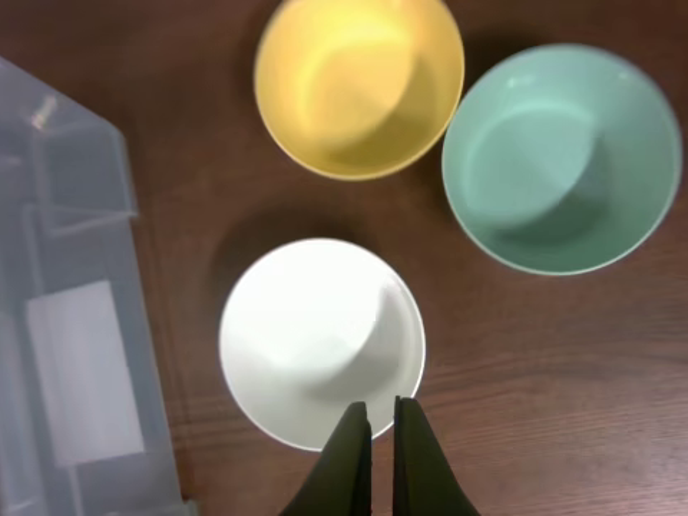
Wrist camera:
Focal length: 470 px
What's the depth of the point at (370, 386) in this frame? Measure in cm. Close to 29.6 cm.
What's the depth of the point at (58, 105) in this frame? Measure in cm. Close to 35.5 cm.
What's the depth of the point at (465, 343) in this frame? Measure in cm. Close to 29.1 cm.
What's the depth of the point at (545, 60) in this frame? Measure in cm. Close to 24.6 cm.
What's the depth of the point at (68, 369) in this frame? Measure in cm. Close to 35.0 cm.
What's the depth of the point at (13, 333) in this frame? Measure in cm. Close to 36.0 cm.
